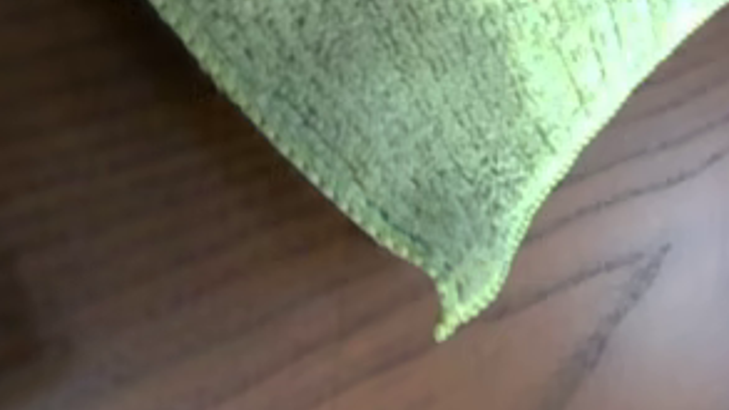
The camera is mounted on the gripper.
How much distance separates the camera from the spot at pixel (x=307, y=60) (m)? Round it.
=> 0.14
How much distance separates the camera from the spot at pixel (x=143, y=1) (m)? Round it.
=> 0.13
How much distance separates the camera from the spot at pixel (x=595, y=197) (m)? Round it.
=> 0.19
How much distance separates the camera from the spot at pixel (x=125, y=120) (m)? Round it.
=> 0.13
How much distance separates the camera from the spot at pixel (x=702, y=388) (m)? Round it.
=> 0.22
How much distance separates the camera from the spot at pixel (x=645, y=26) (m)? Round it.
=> 0.18
